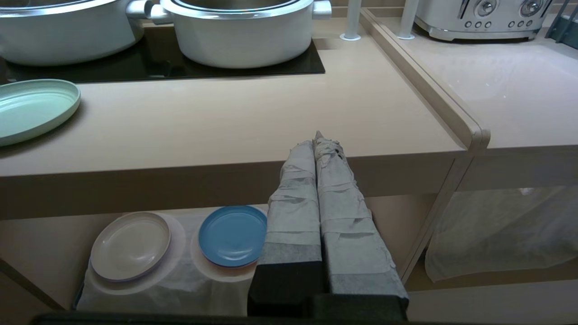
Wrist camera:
Of the blue plate at x=232, y=235 and pixel x=88, y=141, the camera is closer to pixel x=88, y=141.
The range offset of pixel x=485, y=58 beyond pixel x=70, y=115 is 19.6 cm.
As far as I can tell, the beige plate at x=131, y=245 is 75.8 cm from the camera.
Between pixel x=17, y=221 and pixel x=199, y=189, the lens is nearest to pixel x=199, y=189.
In the real scene, the blue plate at x=232, y=235 and the beige plate at x=131, y=245 are separated by 26.5 cm, point to point.
Given pixel x=159, y=35 and pixel x=314, y=117, the farther one from the lens is pixel x=159, y=35.
The estimated distance from pixel x=17, y=221 to pixel x=159, y=35 is 53.5 cm.
